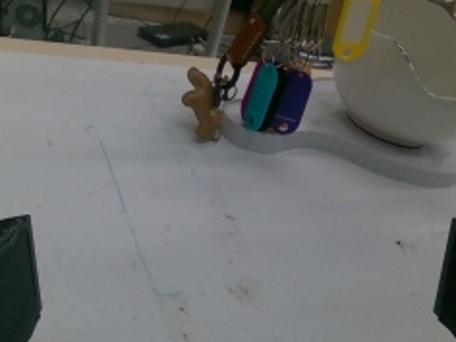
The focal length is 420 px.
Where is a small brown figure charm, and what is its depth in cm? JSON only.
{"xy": [196, 99], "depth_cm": 30.3}
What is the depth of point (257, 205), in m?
0.27
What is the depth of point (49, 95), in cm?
31.1
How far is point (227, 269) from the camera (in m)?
0.22
